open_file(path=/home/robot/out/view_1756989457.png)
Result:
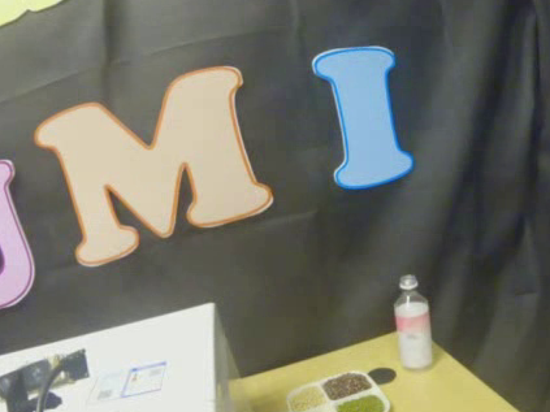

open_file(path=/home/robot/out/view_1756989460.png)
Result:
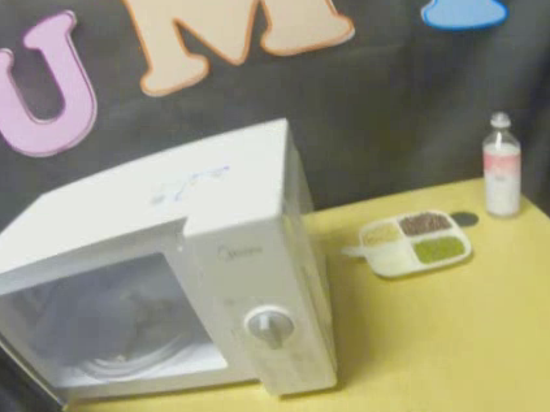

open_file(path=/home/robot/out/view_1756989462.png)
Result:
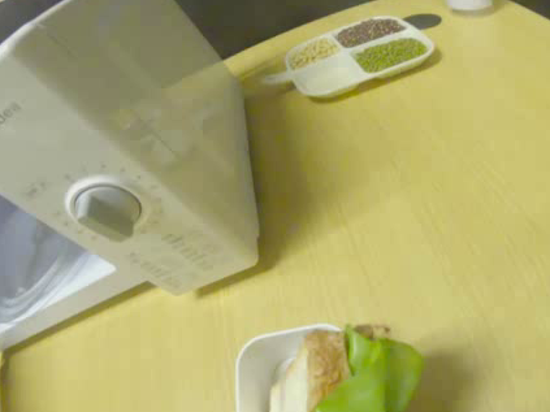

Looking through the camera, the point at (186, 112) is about 0.272 m away.
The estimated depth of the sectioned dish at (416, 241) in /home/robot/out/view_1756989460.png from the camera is 0.597 m.
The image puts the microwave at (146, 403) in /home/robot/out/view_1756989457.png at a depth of 0.332 m.
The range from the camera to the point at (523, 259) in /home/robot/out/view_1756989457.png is 0.825 m.
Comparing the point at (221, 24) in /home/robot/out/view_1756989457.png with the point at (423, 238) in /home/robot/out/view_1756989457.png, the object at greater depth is the point at (423, 238) in /home/robot/out/view_1756989457.png.
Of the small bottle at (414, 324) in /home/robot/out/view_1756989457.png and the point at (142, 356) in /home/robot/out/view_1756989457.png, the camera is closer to the point at (142, 356) in /home/robot/out/view_1756989457.png.
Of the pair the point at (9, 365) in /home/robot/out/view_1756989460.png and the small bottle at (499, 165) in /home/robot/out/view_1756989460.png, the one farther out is the small bottle at (499, 165) in /home/robot/out/view_1756989460.png.
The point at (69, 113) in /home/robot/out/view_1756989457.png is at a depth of 0.642 m.
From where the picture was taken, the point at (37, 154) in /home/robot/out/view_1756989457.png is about 0.643 m away.
